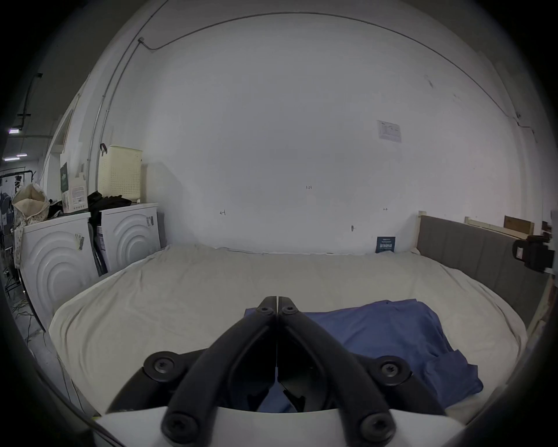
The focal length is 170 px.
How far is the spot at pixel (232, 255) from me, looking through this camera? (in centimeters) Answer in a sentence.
The spot at pixel (232, 255) is at a depth of 101.2 centimeters.
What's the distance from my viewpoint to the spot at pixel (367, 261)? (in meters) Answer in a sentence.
The distance between the lens and the spot at pixel (367, 261) is 0.944 meters.
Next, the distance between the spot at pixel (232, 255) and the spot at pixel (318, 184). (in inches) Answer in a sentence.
The spot at pixel (232, 255) and the spot at pixel (318, 184) are 30.0 inches apart.
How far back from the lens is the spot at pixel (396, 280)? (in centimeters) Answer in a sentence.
The estimated depth of the spot at pixel (396, 280) from the camera is 66.2 centimeters.
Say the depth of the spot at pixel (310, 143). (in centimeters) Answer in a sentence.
The depth of the spot at pixel (310, 143) is 109.4 centimeters.
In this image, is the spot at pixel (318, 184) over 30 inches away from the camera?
Yes.
